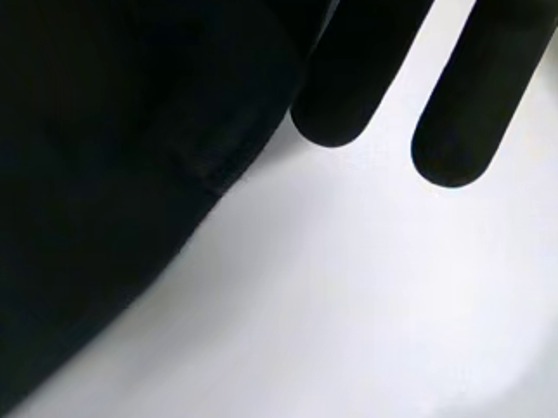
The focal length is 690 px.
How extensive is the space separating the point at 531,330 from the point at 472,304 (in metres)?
0.051

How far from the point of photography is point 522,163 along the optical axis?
1.554 feet

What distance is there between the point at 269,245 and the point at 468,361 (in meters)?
0.130

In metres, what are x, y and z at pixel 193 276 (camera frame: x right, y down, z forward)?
(-0.034, 0.026, 0.269)

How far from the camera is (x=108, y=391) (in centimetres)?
23.1

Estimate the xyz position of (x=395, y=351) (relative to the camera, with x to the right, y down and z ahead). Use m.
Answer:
(0.054, 0.065, 0.325)

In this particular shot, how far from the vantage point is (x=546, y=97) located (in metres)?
0.541

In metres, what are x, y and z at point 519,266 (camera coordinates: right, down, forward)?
(0.143, 0.034, 0.420)

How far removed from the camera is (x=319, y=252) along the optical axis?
31.7 centimetres

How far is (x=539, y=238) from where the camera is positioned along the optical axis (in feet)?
1.476

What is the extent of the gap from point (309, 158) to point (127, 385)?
0.148 meters

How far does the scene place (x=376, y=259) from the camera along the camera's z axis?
0.340 metres

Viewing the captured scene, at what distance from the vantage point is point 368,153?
0.368 meters

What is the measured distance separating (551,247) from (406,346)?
0.175 metres

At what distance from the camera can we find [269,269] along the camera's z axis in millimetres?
295

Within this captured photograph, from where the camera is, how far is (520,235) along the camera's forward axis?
43.5 centimetres

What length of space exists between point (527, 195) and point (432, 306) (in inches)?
5.93
